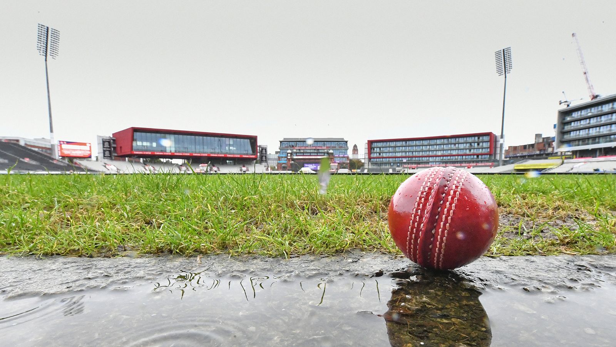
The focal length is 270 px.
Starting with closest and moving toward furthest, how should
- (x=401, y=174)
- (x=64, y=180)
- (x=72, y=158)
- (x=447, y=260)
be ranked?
1. (x=447, y=260)
2. (x=64, y=180)
3. (x=401, y=174)
4. (x=72, y=158)

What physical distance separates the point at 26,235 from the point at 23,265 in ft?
2.44

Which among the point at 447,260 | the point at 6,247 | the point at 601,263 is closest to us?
the point at 447,260

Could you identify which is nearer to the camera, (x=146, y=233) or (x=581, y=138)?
(x=146, y=233)

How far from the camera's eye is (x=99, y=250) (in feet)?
8.25

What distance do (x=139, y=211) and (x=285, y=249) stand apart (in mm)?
1970

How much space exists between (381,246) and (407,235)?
77 centimetres

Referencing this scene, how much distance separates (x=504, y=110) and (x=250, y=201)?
48.6 meters

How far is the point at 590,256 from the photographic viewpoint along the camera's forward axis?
226 centimetres

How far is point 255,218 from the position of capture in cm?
311

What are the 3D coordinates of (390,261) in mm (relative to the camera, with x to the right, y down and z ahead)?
(685, 726, 2201)

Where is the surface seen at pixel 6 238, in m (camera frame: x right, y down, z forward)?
(-3.05, 0.66, 2.68)

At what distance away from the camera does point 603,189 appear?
407cm

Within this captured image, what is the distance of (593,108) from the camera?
59.9m

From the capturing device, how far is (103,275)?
1.93 m

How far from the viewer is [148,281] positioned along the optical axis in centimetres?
184

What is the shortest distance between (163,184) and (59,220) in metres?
1.13

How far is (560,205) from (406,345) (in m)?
3.85

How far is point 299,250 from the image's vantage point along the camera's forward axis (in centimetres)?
247

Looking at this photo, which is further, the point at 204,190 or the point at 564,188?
the point at 564,188

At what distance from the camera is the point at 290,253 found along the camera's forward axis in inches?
95.3

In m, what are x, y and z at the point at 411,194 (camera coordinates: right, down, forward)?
(0.72, 0.15, 1.85)

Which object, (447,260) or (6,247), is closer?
(447,260)
